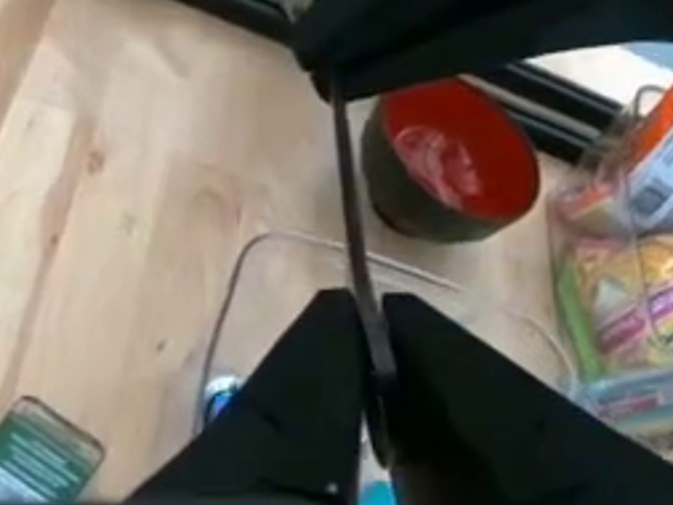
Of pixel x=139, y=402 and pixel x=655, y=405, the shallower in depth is pixel x=139, y=402.
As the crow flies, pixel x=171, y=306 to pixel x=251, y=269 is 0.056 meters.
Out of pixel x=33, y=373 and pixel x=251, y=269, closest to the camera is pixel x=33, y=373.
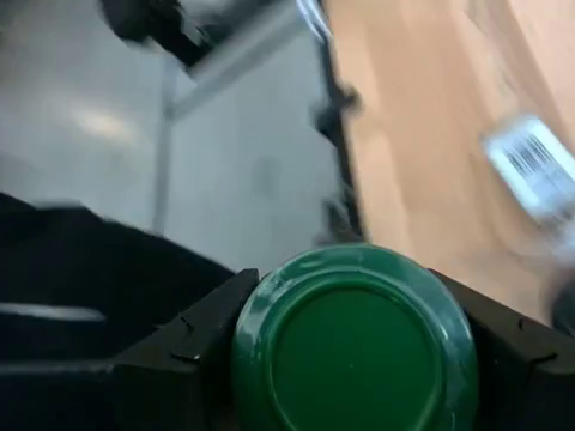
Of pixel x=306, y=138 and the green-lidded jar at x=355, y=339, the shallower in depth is the green-lidded jar at x=355, y=339.
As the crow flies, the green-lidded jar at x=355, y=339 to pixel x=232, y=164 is 1.855 meters.
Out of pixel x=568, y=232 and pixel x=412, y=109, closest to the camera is pixel x=568, y=232.
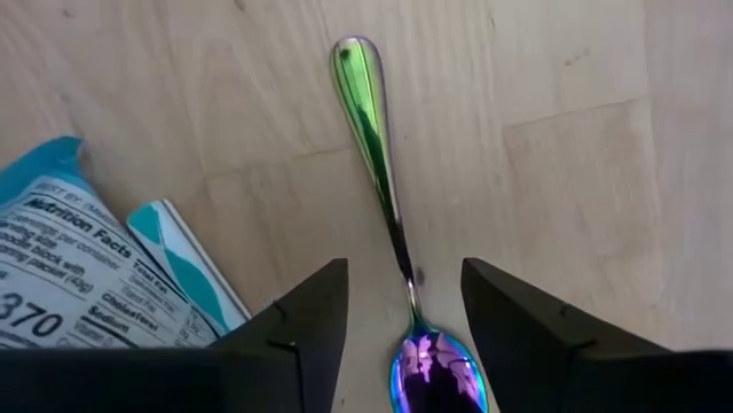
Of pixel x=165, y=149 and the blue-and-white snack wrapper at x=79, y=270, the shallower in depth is the blue-and-white snack wrapper at x=79, y=270.
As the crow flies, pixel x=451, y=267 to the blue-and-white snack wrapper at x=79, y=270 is 0.103 meters.
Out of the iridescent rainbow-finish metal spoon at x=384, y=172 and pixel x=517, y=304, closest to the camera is pixel x=517, y=304.
